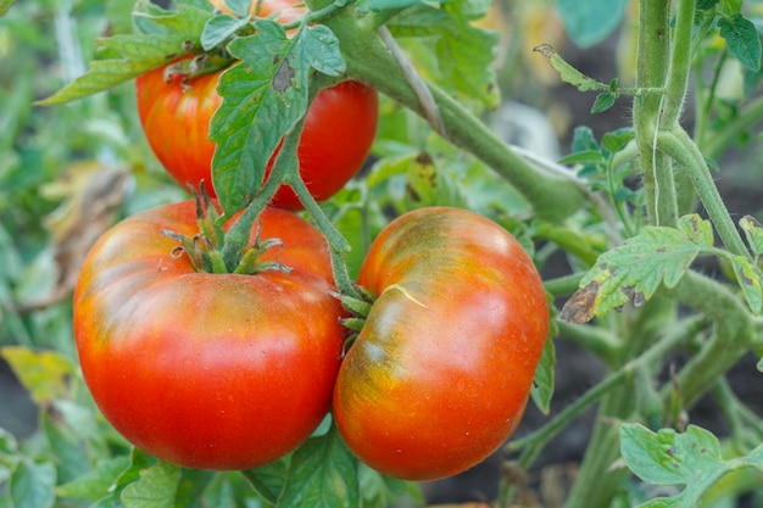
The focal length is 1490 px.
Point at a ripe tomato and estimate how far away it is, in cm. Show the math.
Pixel: (440, 346)
Opposite edges: (406, 478), (477, 215)
Span in pixels = sqrt((477 - 406)**2 + (478 - 215)**2) = 272 px
Real span ~ 9.0 cm
Depth = focal length * real span / span in pixels = 1490 * 9.0 / 272 = 49.3 cm
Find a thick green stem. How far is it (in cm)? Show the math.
Pixel: (454, 122)
Opposite edges: (327, 24), (573, 212)
Span in pixels = sqrt((573 - 327)**2 + (212 - 24)**2) = 310 px
Real span ~ 11.7 cm
Depth = focal length * real span / span in pixels = 1490 * 11.7 / 310 = 56.2 cm
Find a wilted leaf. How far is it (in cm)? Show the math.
Pixel: (639, 268)
Opposite edges: (560, 317), (708, 225)
Span in pixels = sqrt((708 - 560)**2 + (317 - 225)**2) = 174 px
Real span ~ 5.4 cm
Depth = focal length * real span / span in pixels = 1490 * 5.4 / 174 = 46.2 cm
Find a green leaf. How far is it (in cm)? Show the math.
Pixel: (263, 102)
Opposite edges: (222, 205), (302, 27)
Span in pixels = sqrt((302 - 222)**2 + (205 - 27)**2) = 195 px
Real span ~ 6.3 cm
Depth = focal length * real span / span in pixels = 1490 * 6.3 / 195 = 48.1 cm
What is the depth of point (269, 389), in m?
0.49
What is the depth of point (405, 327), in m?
0.49
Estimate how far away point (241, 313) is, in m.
0.49
